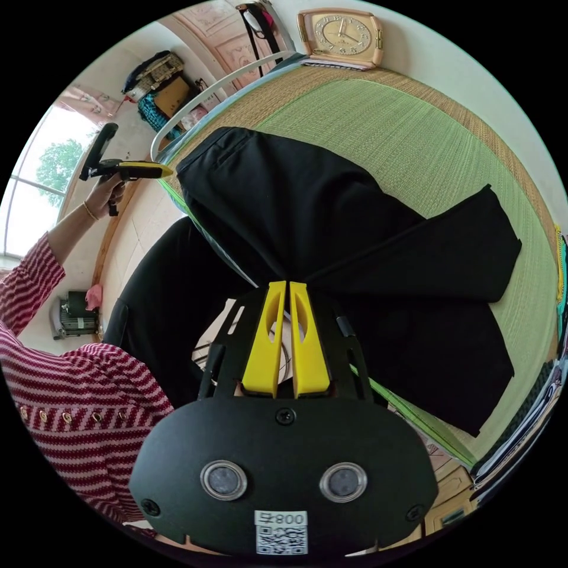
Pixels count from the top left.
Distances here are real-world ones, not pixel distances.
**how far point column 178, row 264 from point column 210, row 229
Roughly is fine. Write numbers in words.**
fourteen centimetres

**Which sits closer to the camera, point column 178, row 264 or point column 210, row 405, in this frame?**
point column 210, row 405

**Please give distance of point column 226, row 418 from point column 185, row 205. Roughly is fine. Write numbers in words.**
thirty-four centimetres

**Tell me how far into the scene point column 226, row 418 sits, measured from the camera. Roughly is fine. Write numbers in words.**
four centimetres

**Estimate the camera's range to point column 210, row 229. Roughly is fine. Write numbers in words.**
twenty-four centimetres

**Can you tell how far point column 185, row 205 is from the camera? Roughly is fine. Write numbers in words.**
twenty-six centimetres

